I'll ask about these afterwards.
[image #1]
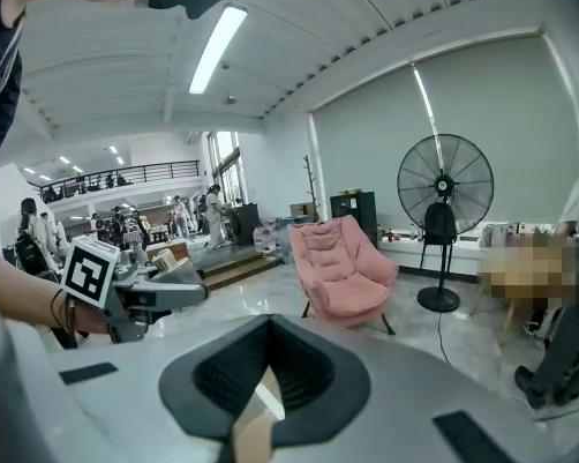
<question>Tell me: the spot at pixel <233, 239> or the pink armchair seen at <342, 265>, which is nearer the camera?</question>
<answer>the pink armchair seen at <342, 265></answer>
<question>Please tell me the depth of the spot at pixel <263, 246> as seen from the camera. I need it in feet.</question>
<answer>approx. 10.5 ft</answer>
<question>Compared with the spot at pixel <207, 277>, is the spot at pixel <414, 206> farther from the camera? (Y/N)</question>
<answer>N</answer>
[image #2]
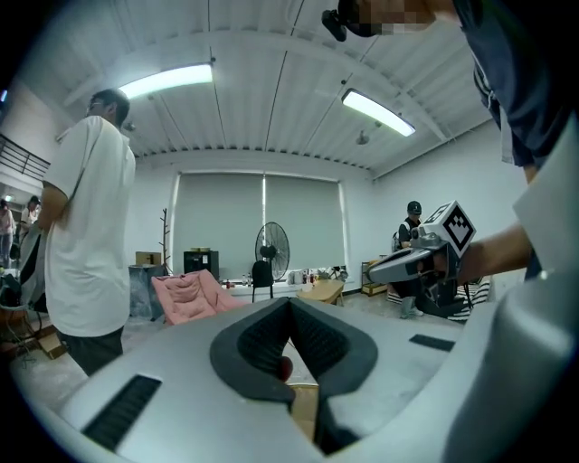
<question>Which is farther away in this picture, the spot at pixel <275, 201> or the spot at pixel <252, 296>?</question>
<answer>the spot at pixel <275, 201></answer>
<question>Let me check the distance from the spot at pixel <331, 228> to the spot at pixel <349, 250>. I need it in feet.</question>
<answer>approx. 2.1 ft</answer>
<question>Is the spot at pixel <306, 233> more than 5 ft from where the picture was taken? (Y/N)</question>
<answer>Y</answer>
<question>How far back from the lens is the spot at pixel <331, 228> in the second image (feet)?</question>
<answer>approx. 9.7 ft</answer>
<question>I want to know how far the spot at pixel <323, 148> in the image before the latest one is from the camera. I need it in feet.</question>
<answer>approx. 9.2 ft</answer>
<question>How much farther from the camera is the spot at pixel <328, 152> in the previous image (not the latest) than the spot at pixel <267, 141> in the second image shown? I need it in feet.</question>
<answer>1.9 ft</answer>
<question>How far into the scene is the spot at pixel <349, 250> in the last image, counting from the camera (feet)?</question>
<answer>approx. 9.4 ft</answer>
